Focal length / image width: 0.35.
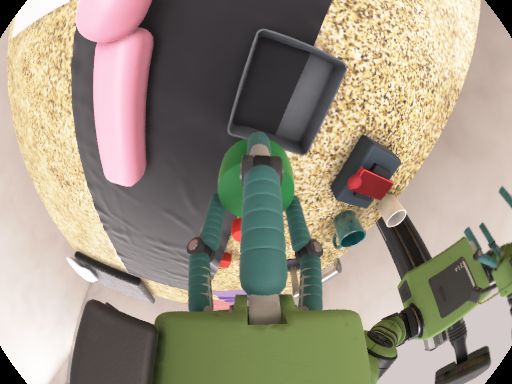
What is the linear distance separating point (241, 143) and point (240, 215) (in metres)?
0.057

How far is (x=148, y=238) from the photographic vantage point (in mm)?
515

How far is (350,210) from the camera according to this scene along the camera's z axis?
0.422 metres

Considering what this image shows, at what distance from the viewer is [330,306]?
164.6cm

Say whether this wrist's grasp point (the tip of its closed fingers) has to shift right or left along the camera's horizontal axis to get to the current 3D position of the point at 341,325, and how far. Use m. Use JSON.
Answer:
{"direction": "right", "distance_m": 0.021}

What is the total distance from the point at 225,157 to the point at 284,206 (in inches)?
2.34

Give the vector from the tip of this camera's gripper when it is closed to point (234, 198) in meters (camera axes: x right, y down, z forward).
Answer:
(-0.016, 0.005, 0.000)

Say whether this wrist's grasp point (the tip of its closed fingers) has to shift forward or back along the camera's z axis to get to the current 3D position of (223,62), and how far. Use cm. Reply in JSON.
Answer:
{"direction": "forward", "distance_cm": 9.0}

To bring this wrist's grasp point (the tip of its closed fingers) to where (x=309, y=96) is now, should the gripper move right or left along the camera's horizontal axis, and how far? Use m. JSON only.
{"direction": "right", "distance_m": 0.086}

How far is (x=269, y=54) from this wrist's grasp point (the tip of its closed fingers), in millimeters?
219

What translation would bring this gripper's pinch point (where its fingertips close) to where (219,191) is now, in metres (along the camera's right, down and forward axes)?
(-0.027, 0.000, -0.003)

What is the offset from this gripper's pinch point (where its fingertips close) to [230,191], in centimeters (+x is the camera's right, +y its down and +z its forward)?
(-1.9, 0.0, -0.4)

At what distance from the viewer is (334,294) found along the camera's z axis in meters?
1.667

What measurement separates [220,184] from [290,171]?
0.164 ft

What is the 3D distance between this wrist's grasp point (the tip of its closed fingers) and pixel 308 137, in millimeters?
189

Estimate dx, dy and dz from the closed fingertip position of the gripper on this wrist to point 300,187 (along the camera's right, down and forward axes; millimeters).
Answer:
(96, -9, 249)

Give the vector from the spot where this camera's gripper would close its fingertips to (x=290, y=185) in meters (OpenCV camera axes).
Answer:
(0.024, -0.004, -0.006)

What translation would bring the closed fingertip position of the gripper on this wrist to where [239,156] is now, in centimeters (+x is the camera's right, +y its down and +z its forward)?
(-1.1, -2.3, -1.2)

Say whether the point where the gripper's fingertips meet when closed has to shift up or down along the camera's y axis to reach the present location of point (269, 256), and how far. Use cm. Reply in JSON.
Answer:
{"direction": "down", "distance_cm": 1.7}

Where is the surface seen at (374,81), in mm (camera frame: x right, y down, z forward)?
(208, -194, 226)
